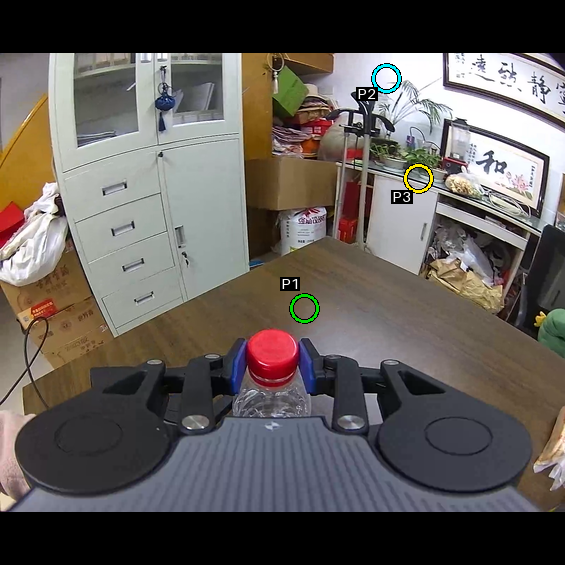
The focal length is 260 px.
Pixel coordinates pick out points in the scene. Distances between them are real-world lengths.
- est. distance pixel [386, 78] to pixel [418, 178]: 38.9 inches
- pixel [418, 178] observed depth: 47.8 inches
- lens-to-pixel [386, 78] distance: 54.5 inches
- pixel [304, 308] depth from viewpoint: 17.1 inches
